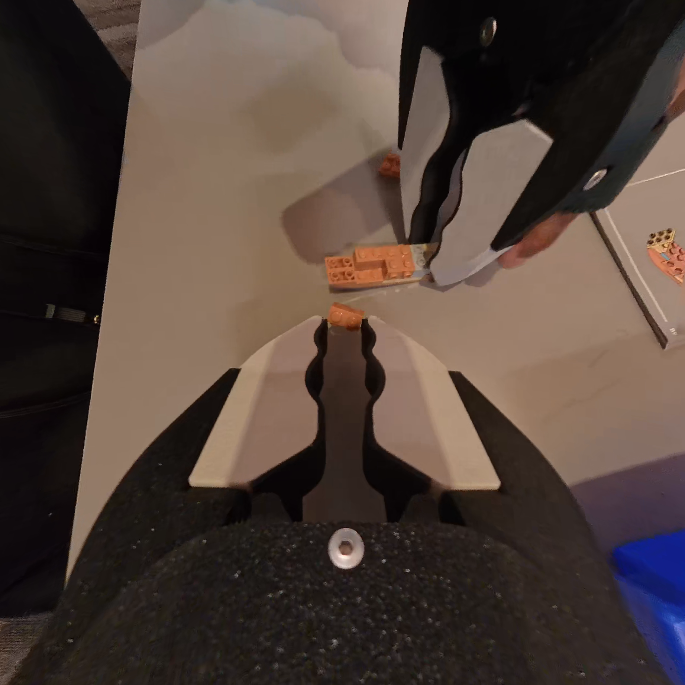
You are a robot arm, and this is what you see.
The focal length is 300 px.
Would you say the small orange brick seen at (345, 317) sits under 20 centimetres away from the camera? Yes
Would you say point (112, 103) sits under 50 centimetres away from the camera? Yes
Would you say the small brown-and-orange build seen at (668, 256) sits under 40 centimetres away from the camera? Yes
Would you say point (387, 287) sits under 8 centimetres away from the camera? No
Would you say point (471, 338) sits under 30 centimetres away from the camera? Yes
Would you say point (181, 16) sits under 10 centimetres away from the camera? No
